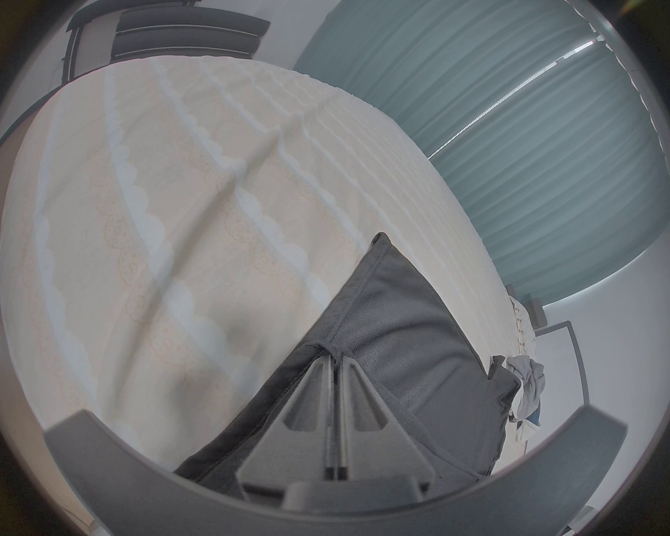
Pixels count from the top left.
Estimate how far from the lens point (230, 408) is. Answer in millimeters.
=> 73 mm
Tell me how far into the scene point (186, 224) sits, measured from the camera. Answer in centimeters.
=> 9.2 cm
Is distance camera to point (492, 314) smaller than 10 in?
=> no
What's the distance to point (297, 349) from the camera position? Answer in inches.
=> 4.0 in
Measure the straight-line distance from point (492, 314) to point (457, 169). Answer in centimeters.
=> 115.2 cm
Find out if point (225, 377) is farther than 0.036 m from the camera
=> yes
